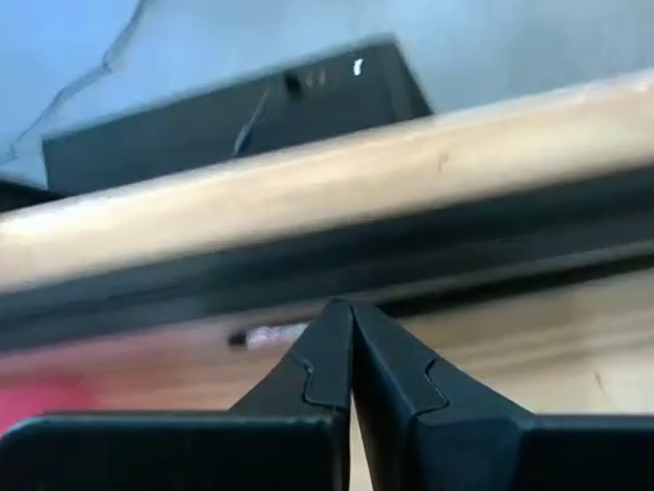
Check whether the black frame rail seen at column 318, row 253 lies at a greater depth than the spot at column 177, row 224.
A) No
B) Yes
A) No
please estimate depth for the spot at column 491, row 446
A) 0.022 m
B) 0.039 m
B) 0.039 m
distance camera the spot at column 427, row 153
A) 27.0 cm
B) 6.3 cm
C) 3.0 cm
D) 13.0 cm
D) 13.0 cm
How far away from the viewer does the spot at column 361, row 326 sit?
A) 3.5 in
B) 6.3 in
A) 3.5 in
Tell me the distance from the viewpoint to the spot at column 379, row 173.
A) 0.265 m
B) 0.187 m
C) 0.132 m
C) 0.132 m
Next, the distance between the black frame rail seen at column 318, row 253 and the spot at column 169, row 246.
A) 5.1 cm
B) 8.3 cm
A) 5.1 cm
